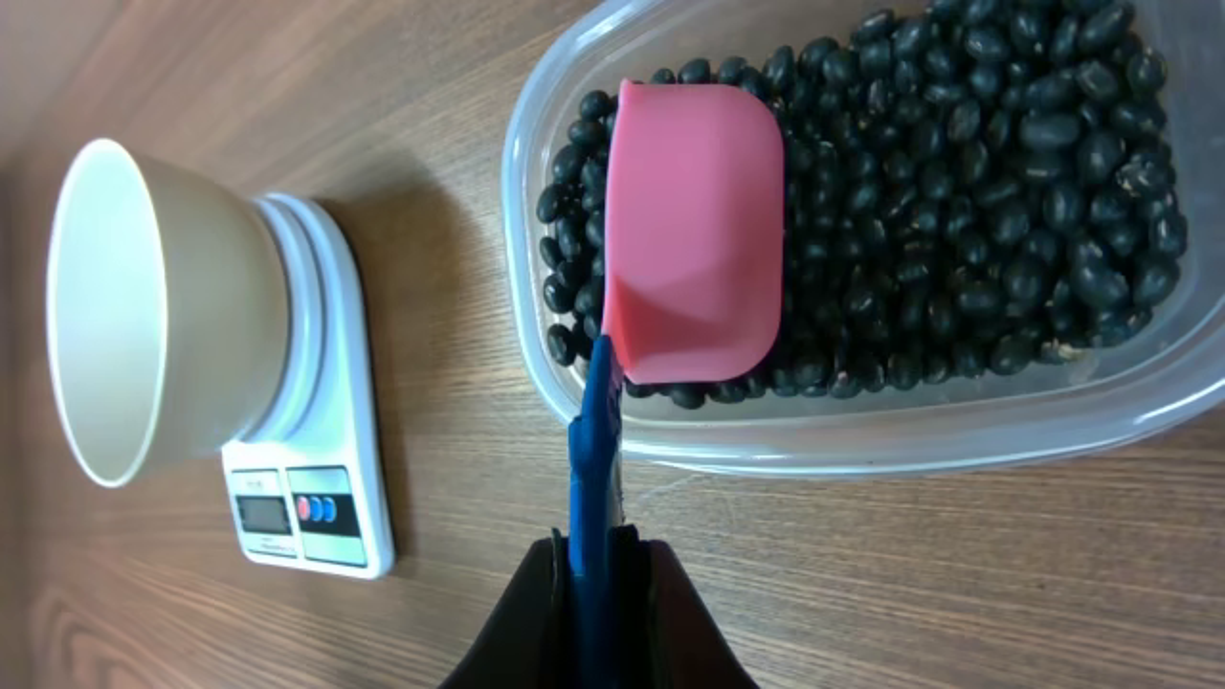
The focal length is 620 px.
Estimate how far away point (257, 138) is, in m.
0.411
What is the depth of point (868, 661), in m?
0.192
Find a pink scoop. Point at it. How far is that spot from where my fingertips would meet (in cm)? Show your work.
Where the fingertips would meet: pixel (604, 571), depth ~ 9.5 cm
Pink scoop: pixel (693, 228), depth ~ 12.8 cm
Ahead = object depth - fingertip depth = 12.8 - 9.5 = 3.3 cm
Right of the fingertips ~ 1.8 cm
Down from the fingertips ~ -5.9 cm
Total distance = sqrt(ahead**2 + right**2 + down**2) = sqrt(3.3**2 + 1.8**2 + (-5.9)**2) = 7.0 cm
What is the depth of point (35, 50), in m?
0.706
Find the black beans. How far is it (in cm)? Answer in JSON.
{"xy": [957, 192], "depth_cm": 15.3}
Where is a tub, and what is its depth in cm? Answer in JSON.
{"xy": [864, 441], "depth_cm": 12.6}
